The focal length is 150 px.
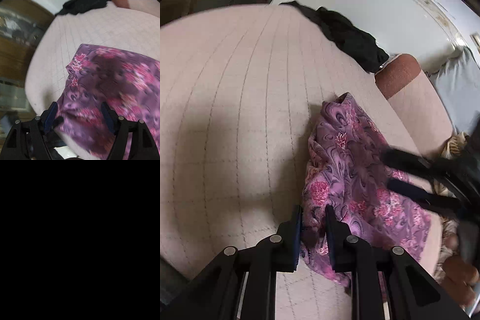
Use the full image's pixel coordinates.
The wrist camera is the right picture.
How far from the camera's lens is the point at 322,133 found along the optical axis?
0.500 feet

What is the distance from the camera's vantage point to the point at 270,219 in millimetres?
130

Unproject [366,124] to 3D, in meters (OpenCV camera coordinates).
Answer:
(0.071, -0.056, 0.223)

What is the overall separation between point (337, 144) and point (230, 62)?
193mm

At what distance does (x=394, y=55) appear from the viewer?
57.3 centimetres

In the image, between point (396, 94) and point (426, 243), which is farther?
point (396, 94)

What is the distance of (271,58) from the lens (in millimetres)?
207

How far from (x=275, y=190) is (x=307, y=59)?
0.884 ft

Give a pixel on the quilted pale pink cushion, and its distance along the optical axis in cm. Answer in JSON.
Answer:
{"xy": [217, 111], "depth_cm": 13.0}

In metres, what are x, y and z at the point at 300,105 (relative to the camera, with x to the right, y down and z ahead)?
(-0.027, -0.078, 0.206)

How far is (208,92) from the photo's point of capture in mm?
128

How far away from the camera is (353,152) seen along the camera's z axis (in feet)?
0.657

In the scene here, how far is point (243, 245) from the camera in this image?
0.106m

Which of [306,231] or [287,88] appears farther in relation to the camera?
[287,88]

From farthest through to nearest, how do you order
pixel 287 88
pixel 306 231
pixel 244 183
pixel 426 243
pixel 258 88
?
pixel 426 243, pixel 287 88, pixel 258 88, pixel 244 183, pixel 306 231

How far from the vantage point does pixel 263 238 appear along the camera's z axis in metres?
0.119

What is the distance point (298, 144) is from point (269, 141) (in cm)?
3.6

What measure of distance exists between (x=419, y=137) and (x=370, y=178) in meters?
0.513

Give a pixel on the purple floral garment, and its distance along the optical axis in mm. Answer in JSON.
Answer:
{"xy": [352, 177], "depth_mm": 190}
